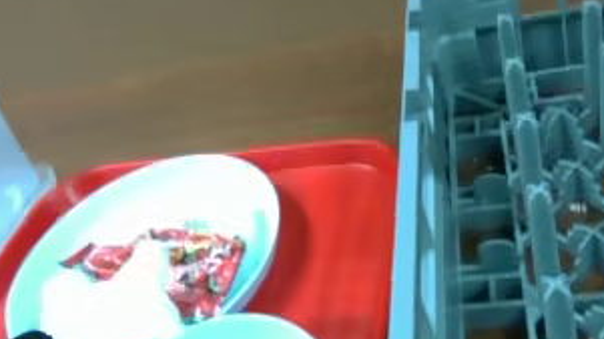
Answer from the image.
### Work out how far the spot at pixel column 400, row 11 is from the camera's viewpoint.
613 millimeters

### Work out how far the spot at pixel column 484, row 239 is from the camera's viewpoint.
383 millimeters

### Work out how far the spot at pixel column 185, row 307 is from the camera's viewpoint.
386 millimeters

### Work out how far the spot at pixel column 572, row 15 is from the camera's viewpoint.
427 millimeters

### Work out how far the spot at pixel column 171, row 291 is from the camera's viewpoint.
391 millimeters

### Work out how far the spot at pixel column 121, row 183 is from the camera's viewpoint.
508 millimeters

